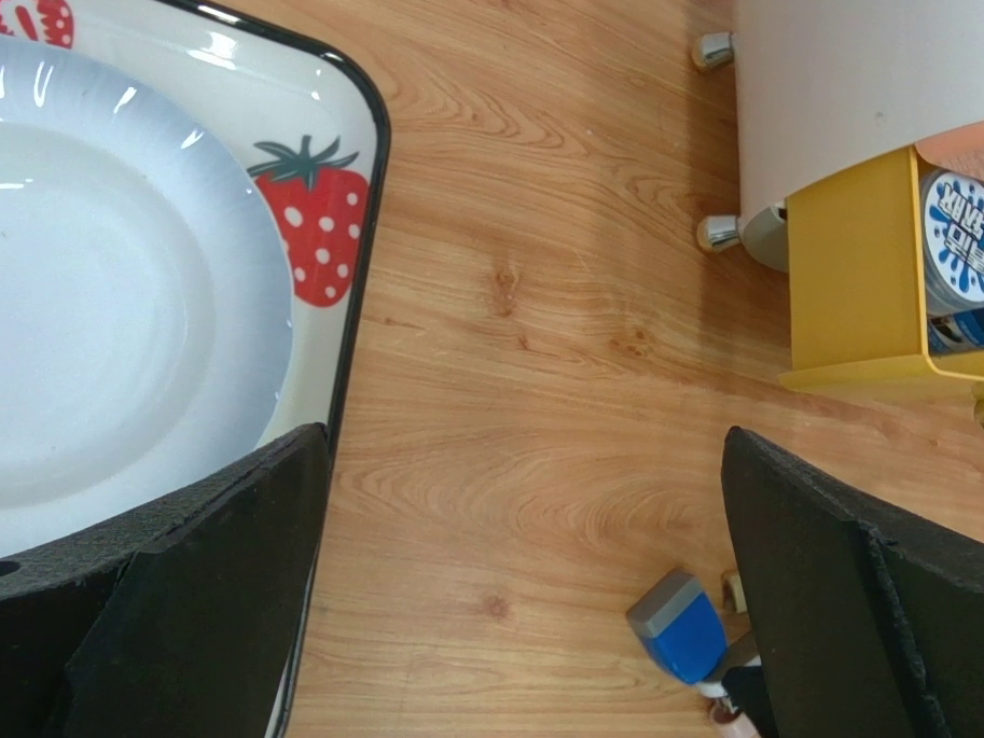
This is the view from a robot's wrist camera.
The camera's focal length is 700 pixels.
[request] Is the white plate seen at (x=24, y=286) less than 48 centimetres from the gripper's fingertips? (Y/N)
[reply] Y.
[request] The strawberry-print tray seen at (x=331, y=156): left or right of the hand?
[reply] Left.
[request] depth of the strawberry-print tray seen at (x=331, y=156)
Report lengths in centimetres. No need to be exact. Don't use digits.
[reply] Thirty-five centimetres.
